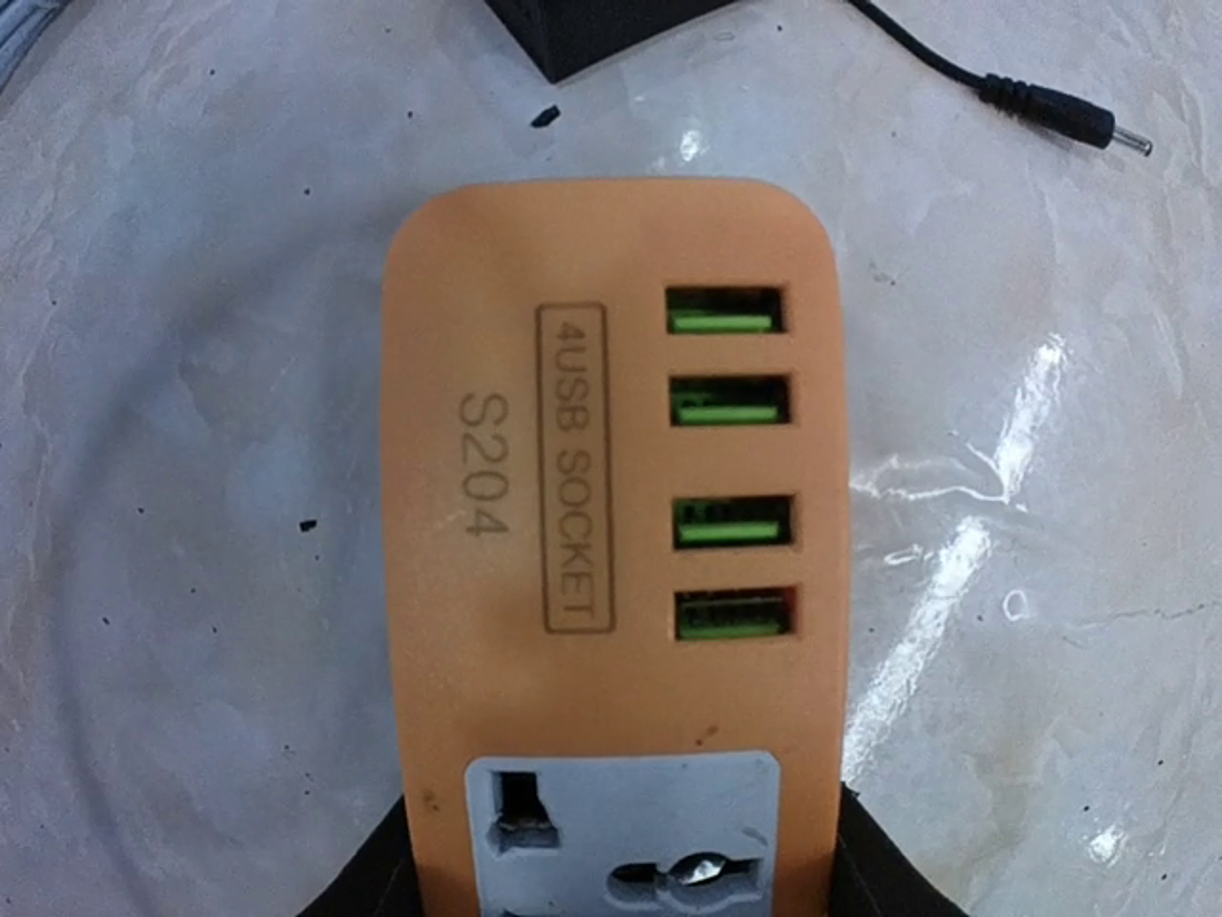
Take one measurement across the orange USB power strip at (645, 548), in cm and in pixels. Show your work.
Real size: about 4.7 cm
Endpoints: (386, 548), (848, 548)
Apparent size = 848 - 386 = 462 px
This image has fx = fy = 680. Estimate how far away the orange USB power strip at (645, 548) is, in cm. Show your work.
Depth = focal length * real size / apparent size = 680 * 4.7 / 462 = 6.9 cm
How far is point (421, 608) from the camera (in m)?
0.065
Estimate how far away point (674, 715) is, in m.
0.064
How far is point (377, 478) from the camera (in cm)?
9.8
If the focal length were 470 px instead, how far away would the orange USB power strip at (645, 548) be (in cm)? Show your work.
Depth = focal length * real size / apparent size = 470 * 4.7 / 462 = 4.8 cm
